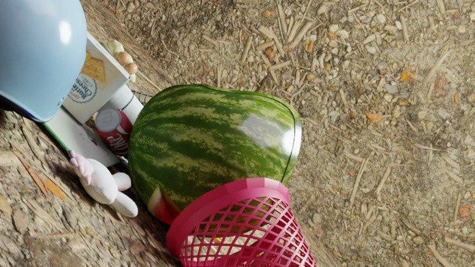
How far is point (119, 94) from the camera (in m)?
1.118
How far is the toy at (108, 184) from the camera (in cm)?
79.9
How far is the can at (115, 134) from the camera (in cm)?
100.9
